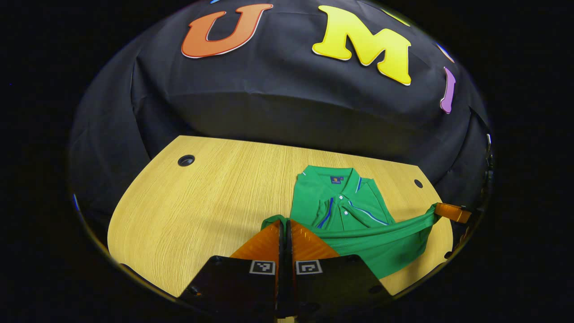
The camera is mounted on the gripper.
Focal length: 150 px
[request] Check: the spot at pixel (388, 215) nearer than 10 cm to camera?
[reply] No
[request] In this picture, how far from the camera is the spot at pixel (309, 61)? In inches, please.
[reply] Approx. 10.9 in
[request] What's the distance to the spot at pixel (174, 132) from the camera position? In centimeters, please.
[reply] Approx. 41.6 cm
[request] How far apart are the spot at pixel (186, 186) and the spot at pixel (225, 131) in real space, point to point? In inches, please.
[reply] Approx. 9.6 in
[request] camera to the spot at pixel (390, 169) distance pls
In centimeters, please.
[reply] Approx. 41.3 cm
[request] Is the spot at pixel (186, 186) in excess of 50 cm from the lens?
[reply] No
